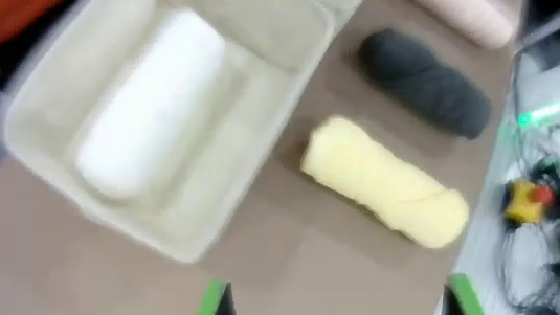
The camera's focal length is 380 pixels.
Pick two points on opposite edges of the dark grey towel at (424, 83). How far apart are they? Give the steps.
True span ≈ 7.5 cm
Endpoints: (409, 106), (440, 62)
Span in pixels = sqrt((440 - 409)^2 + (106 - 62)^2) = 54 px
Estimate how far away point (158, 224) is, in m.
0.390
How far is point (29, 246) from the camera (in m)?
0.326
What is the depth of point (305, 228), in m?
0.457
